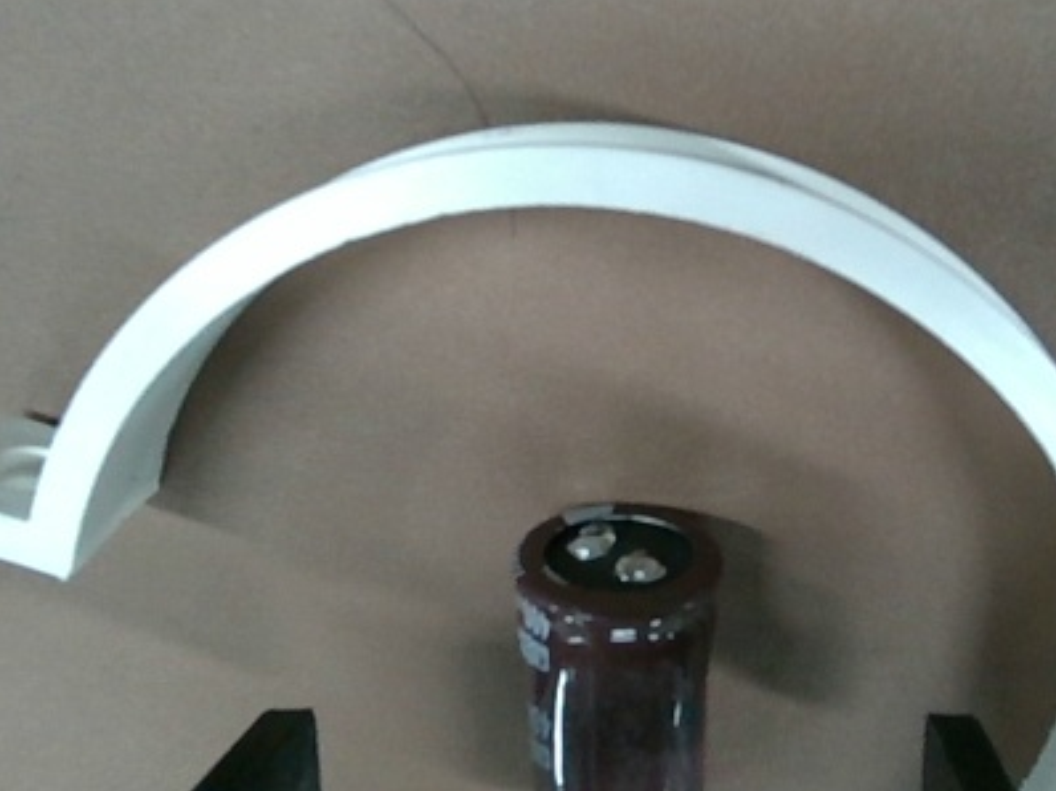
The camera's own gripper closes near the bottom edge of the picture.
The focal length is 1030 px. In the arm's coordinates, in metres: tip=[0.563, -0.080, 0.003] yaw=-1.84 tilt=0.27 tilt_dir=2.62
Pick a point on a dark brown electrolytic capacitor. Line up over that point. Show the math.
Dark brown electrolytic capacitor: at (616, 728)
Spot straight below the gripper: (620, 769)
Error right in the image: about 0.002 m
Error up in the image: about 0.021 m
Image right, in the arm's axes = (cos(yaw), sin(yaw)) = (cos(-1.84), sin(-1.84)) = (-0.266, -0.964)
Image up, in the arm's axes = (-sin(yaw), cos(yaw)) = (0.964, -0.266)
Move = error right * image right + error up * image up = 0.002 * (-0.266, -0.964) + 0.021 * (0.964, -0.266) = (0.020, -0.008) m
Target = tip + move = (0.563, -0.080) + (0.020, -0.008) = (0.583, -0.088) m
Length of the move = sqrt(0.020^2 + (-0.008)^2) = 0.022 m
Lined up before moving (within 0.02 m)? 0.022 >= 0.02, so no
